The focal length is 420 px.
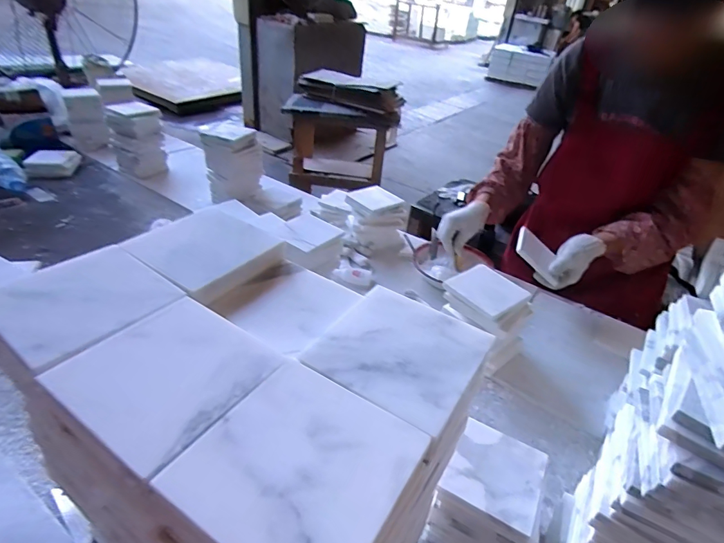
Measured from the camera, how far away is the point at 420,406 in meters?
0.244

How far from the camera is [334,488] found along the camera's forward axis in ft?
0.658

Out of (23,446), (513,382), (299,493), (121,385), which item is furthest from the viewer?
(513,382)

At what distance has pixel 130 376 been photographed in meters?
0.246

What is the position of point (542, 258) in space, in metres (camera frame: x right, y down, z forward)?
(0.377, -0.027, 0.866)

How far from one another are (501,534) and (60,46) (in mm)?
2535

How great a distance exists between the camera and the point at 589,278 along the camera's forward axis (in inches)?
36.58

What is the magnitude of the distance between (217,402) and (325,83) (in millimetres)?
2544

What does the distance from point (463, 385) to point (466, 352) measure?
26mm

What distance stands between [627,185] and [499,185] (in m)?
0.263

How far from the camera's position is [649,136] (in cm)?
84.6

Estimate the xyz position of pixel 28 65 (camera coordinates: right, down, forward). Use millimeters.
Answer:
(-1538, -951, 1957)

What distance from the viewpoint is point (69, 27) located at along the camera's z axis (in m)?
1.925

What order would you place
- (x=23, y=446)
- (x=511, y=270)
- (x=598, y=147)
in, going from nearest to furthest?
(x=23, y=446)
(x=598, y=147)
(x=511, y=270)

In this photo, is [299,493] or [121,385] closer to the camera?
[299,493]

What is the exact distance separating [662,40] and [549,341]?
60.8cm

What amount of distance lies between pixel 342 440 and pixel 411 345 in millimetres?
80

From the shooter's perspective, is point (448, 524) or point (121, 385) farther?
point (448, 524)

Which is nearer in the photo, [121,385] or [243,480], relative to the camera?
[243,480]

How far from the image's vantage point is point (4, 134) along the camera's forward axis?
127.5 centimetres

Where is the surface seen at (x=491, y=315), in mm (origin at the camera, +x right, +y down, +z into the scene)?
(194, 66, 621)

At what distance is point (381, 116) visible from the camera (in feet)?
8.021

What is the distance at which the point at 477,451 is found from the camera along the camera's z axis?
0.470 meters
